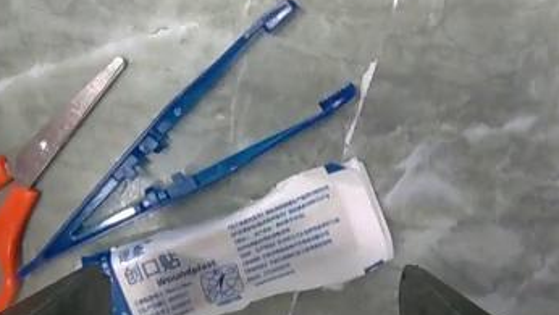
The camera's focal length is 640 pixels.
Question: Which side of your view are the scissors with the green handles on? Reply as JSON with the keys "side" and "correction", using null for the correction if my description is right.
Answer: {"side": "left", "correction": "The scissors' handles are orange, not green."}

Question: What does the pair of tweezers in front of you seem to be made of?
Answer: Plastic

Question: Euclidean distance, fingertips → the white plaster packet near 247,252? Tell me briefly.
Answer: Looks like 2.7 centimetres.

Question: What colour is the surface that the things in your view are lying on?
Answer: The surface is a greyish green with paler streaks.

